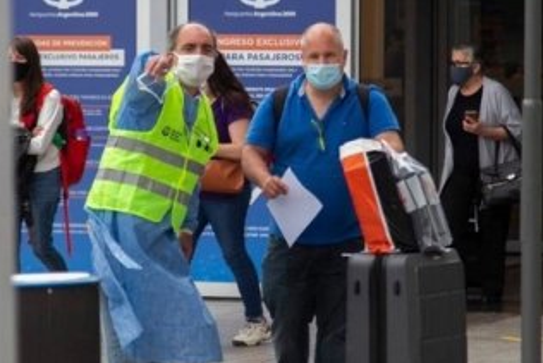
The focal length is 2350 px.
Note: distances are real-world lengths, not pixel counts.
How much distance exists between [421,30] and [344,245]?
26.4ft

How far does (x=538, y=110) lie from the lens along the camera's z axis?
9.44 meters

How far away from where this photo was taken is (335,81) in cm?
1030

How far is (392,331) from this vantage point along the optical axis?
983cm

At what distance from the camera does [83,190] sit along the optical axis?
1639cm

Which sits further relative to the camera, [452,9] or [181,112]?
[452,9]

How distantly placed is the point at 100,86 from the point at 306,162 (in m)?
6.28

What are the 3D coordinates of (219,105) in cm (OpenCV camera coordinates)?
(-30, -43, 1346)

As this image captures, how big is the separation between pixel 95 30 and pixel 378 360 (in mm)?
6893

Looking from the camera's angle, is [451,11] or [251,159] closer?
[251,159]

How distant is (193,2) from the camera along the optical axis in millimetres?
16092

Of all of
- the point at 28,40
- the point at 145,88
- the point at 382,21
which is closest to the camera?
the point at 145,88

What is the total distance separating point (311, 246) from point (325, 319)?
324 millimetres

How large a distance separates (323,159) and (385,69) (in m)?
8.11

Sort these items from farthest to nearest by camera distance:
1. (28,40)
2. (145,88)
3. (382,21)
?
(382,21), (28,40), (145,88)

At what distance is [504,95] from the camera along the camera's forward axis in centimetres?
1572

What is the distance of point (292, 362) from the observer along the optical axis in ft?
34.1

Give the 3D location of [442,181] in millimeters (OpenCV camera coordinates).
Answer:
(1167, 0, 16105)

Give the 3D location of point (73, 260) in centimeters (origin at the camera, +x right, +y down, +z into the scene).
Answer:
(-138, 55, 1635)

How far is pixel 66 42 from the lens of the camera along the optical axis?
1638 cm

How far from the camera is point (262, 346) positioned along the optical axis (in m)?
13.9

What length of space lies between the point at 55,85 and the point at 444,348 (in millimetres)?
7004

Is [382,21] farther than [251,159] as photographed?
Yes
